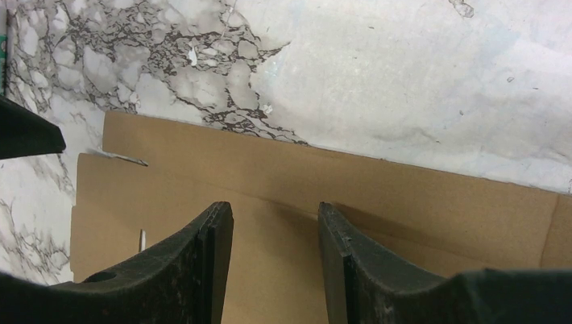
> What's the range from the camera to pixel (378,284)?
approximately 6.3 centimetres
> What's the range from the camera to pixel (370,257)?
approximately 8.7 centimetres
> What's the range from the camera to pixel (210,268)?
approximately 10.8 centimetres
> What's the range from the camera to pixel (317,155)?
approximately 15.3 centimetres
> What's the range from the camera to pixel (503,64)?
approximately 11.7 centimetres
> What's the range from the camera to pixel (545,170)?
approximately 11.3 centimetres
